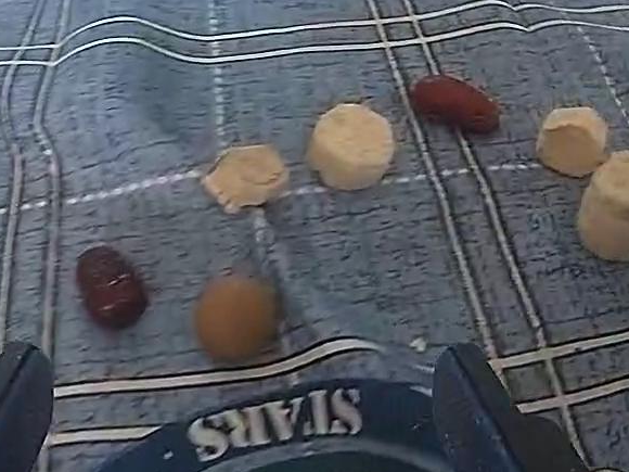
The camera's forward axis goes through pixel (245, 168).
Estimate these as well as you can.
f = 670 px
Please provide the camera-relative position of the dark date as an (x, y, z) triple in centimeters, using the convention x right, y down, z forward.
(-3.8, 3.1, 19.0)
